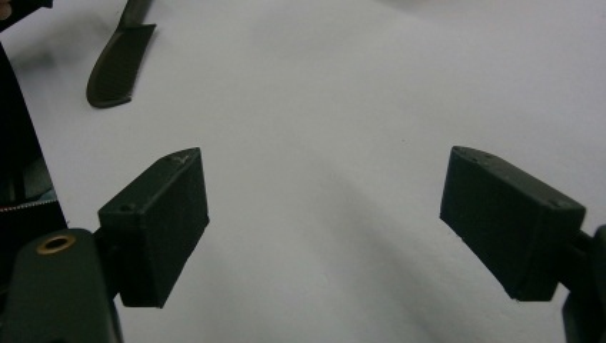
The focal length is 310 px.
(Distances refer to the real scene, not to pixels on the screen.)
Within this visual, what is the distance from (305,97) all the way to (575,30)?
0.173 meters

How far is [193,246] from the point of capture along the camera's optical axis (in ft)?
0.304

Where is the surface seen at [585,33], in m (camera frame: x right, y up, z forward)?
(0.173, 0.084, 0.189)

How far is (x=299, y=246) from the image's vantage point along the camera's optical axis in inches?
6.29

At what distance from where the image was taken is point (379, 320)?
0.433ft

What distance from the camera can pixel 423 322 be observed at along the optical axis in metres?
0.128

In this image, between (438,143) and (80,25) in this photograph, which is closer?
(438,143)

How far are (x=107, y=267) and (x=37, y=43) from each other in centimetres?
46.6

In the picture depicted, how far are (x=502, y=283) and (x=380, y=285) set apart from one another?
67mm

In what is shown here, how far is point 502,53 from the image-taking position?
0.197m

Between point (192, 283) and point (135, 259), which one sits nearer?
point (135, 259)

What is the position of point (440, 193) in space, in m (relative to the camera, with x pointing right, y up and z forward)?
(0.070, -0.011, 0.157)

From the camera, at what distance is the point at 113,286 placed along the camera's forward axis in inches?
2.68

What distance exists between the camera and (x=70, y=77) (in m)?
0.318

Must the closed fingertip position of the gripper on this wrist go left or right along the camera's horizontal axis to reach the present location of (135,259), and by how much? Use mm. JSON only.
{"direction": "left", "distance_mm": 46}

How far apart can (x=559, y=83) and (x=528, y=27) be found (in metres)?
0.054

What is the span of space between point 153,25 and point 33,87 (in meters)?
0.146

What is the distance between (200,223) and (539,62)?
213mm

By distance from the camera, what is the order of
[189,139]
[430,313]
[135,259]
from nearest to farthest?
[135,259]
[430,313]
[189,139]

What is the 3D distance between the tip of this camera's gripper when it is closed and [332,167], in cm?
7.0

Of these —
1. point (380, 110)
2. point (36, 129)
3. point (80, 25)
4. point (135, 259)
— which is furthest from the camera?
point (80, 25)

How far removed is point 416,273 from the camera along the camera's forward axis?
0.455ft

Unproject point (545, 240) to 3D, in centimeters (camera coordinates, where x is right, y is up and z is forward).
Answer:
(5.4, -1.5, 6.8)

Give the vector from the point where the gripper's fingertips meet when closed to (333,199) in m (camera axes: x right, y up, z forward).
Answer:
(0.008, -0.009, 0.058)

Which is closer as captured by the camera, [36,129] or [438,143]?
[438,143]

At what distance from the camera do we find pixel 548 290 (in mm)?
73

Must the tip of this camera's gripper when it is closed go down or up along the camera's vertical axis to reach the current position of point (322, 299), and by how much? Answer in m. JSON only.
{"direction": "down", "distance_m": 0.053}
